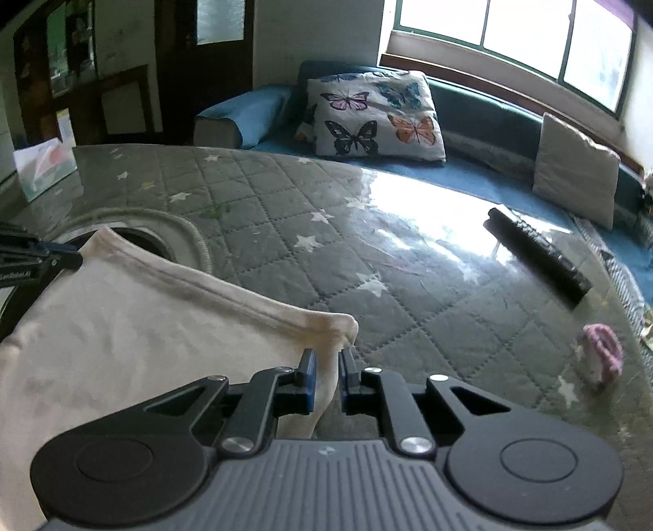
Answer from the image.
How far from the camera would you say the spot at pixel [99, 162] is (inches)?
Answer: Its depth is about 16.2 inches.
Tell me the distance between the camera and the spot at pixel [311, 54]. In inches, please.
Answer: 54.5 inches, roughly.
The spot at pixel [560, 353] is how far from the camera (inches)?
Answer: The camera is 8.1 inches from the spot at pixel [560, 353].
